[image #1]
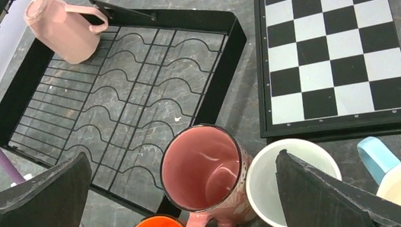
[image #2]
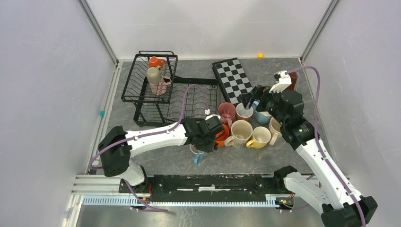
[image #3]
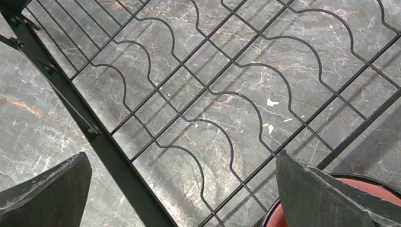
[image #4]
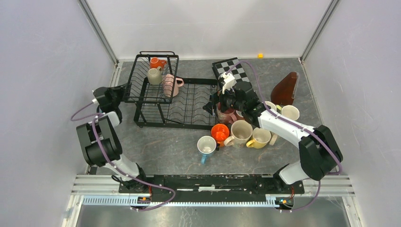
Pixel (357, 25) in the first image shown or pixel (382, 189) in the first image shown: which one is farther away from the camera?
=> Given pixel (357, 25) in the first image shown and pixel (382, 189) in the first image shown, the farther one from the lens is pixel (357, 25) in the first image shown.
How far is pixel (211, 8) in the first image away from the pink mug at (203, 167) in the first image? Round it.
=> The segment joining pixel (211, 8) in the first image and the pink mug at (203, 167) in the first image has a length of 29 cm.
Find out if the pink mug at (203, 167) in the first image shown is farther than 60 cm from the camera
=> Nope
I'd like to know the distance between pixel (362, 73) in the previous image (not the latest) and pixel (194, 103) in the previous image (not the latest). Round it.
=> The direct distance between pixel (362, 73) in the previous image (not the latest) and pixel (194, 103) in the previous image (not the latest) works out to 16 cm.
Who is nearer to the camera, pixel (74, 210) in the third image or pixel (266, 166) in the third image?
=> Pixel (74, 210) in the third image and pixel (266, 166) in the third image differ in depth, and the closer of them is pixel (74, 210) in the third image.
